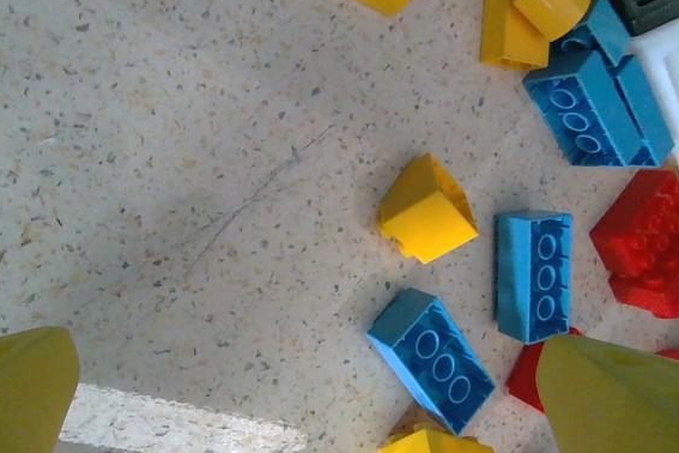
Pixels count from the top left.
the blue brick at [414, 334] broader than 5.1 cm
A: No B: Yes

A: No

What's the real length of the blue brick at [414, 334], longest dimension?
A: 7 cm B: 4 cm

A: 7 cm

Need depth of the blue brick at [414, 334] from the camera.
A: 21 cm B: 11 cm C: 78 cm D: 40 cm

A: 21 cm

